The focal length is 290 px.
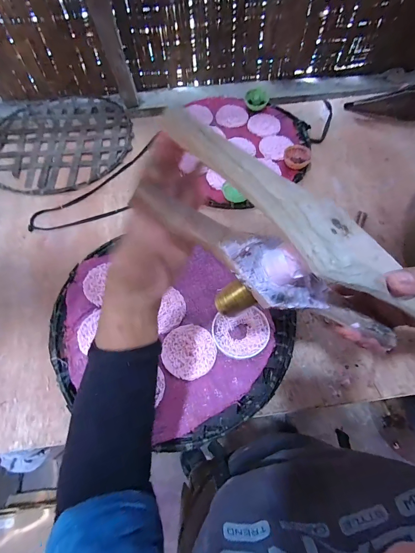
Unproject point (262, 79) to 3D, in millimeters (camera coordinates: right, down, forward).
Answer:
(158, -567, 826)

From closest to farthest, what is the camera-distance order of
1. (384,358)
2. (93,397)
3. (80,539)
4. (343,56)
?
(80,539), (93,397), (384,358), (343,56)

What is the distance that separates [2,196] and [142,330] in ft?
1.79

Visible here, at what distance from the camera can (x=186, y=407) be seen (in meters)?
0.40

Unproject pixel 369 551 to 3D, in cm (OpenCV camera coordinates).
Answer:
(11.9, 20.1, 21.0)

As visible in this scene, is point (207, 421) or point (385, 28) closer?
point (207, 421)

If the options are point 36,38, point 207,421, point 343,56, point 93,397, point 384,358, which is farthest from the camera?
point 343,56

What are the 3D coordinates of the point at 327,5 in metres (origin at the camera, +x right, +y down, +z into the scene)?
(0.286, -0.645, 0.684)

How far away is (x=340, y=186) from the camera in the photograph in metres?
0.65

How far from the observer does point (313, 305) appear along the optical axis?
0.25 metres

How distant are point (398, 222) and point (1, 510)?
4.590 ft

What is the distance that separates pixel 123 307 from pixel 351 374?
0.38 metres

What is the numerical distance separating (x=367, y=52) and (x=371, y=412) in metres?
1.26

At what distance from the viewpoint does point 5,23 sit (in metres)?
0.65

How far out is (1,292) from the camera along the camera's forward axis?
50.9 cm

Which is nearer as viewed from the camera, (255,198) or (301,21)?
(255,198)

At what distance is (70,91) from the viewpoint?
2.592 feet

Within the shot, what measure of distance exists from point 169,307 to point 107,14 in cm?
65.1

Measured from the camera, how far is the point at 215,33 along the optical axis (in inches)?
28.92

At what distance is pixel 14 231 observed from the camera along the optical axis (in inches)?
22.39

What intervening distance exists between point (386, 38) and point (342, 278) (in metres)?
0.93

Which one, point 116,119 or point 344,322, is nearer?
point 344,322

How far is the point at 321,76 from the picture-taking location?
2.735 feet
